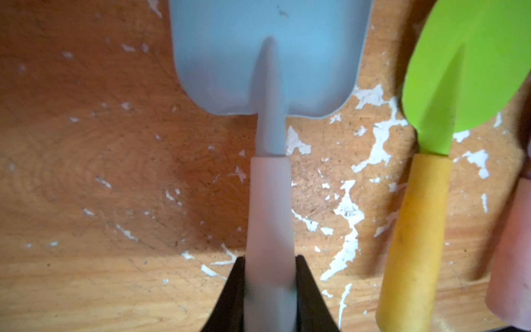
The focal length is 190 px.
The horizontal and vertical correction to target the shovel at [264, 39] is 0.002 m to the left and 0.095 m up.
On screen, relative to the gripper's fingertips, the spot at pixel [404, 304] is lower.
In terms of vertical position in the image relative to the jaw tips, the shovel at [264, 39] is further up.
